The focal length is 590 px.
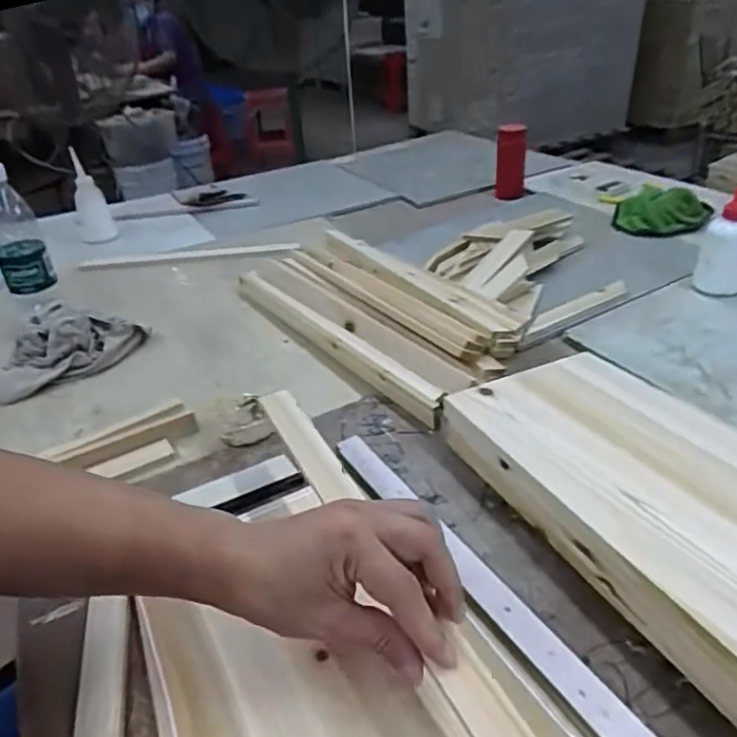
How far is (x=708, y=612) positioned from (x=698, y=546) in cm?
5.3

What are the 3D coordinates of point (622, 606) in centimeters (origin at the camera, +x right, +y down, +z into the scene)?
(17.7, 16.6, 41.4)

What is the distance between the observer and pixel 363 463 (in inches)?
22.33

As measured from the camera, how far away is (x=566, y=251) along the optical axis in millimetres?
904

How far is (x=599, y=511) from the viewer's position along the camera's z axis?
0.440m

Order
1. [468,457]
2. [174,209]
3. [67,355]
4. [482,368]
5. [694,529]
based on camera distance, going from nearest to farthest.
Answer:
1. [694,529]
2. [468,457]
3. [482,368]
4. [67,355]
5. [174,209]

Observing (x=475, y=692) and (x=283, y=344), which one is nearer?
(x=475, y=692)

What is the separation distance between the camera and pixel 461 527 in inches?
20.06

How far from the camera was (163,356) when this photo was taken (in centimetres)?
81.1

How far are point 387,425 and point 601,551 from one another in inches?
10.02

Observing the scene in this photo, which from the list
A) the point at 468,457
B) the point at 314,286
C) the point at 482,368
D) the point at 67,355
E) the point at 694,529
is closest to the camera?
the point at 694,529

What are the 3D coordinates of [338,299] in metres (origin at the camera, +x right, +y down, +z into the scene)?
(-0.041, -0.094, 0.815)

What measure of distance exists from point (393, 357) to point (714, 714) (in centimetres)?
44.4

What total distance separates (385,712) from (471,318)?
1.454ft

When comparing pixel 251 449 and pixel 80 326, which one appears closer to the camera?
pixel 251 449

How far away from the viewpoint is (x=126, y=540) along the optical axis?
351 millimetres

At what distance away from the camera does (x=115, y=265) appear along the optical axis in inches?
41.34

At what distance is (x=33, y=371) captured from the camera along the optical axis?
74.7 centimetres

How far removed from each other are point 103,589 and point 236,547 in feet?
0.314

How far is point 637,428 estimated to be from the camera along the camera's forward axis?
53.0 centimetres

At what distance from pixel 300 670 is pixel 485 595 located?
138 millimetres

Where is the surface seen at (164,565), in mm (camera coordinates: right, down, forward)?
(-120, 116, 349)
